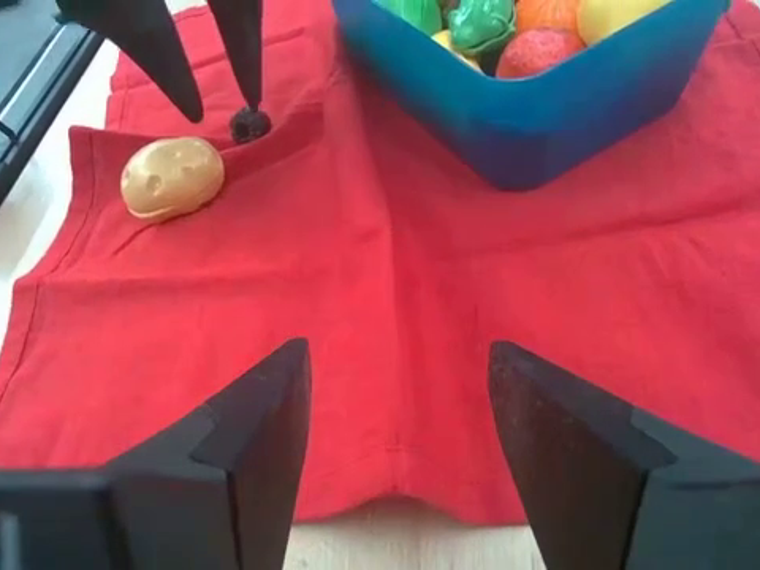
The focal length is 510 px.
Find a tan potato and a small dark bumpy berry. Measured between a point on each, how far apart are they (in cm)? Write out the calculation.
Tan potato: pixel (174, 173), depth ~ 27.6 cm
Small dark bumpy berry: pixel (252, 124), depth ~ 30.7 cm
Difference across the image ~ 5.1 cm
Depth difference = 30.7 - 27.6 = 3.1 cm
Straight-line distance = sqrt(difference across the image**2 + depth difference**2) = sqrt(5.1**2 + 3.1**2) = 6.0 cm
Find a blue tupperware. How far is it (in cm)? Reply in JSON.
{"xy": [523, 127], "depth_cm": 20.7}
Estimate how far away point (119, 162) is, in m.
0.332
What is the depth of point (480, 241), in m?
0.228
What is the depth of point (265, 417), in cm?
6.9
